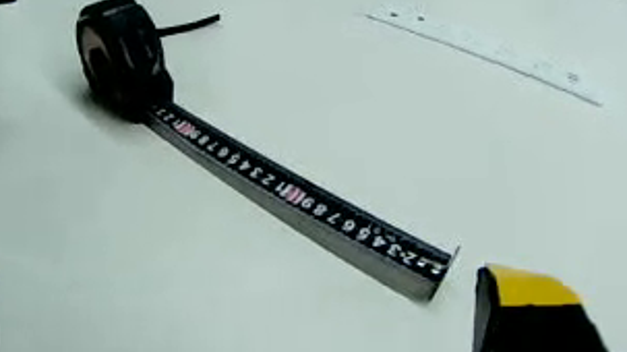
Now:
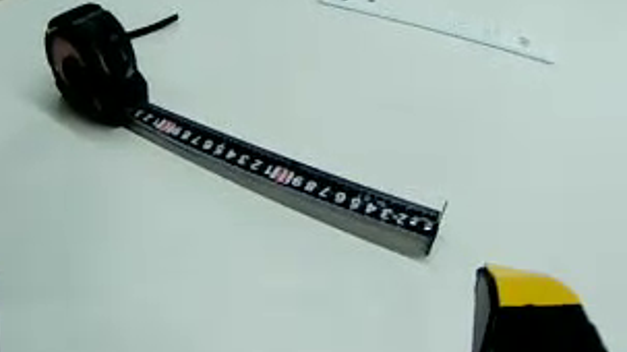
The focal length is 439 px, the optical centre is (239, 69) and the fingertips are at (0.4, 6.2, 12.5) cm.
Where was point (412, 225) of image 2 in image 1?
[419, 266]
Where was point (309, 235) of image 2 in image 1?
[313, 259]
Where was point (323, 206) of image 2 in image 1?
[330, 232]
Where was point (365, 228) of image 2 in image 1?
[370, 262]
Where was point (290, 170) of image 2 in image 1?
[302, 190]
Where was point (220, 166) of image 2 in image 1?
[232, 177]
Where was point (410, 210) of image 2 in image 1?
[420, 249]
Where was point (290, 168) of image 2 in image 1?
[302, 188]
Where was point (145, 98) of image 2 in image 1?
[170, 97]
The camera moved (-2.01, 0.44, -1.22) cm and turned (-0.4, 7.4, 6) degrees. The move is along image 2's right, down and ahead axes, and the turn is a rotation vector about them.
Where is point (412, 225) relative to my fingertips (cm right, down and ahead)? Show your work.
Same point in image 1: (419, 266)
Lens distortion: too large to triangulate
Estimated depth ≈ 22.0 cm
Right of the camera ≈ 9.6 cm
Down from the camera ≈ 8.7 cm
From the fingertips = (right, down, depth) - fingertips = (9.6, 8.7, 22.0) - (0.4, 6.2, 12.5) = (9.2, 2.5, 9.5) cm
Between the fingers? no
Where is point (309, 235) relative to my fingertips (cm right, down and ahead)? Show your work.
Same point in image 1: (313, 259)
Lens distortion: noticeable, but triangulation still works here
Corrected for the turn = (313, 259) rotated by (0.4, -7.4, -6) degrees = (274, 247)
Shift in x = 274 - 309 = -35 px
Pixels from centre = 274 - 239 = 35 px
Depth = (focal length · move right - pixels from centre · move ahead) / shift = (439 · (-2.01) - 35 · (-1.22)) / (-35) = (-882.39 - (-42.7)) / (-35) = -839.69 / (-35) = 24.0 cm
Right of the camera ≈ 4.1 cm
Down from the camera ≈ 9.6 cm
From the fingertips = (right, down, depth) - fingertips = (4.1, 9.6, 24.0) - (0.4, 6.2, 12.5) = (3.7, 3.4, 11.5) cm
Between the fingers? no
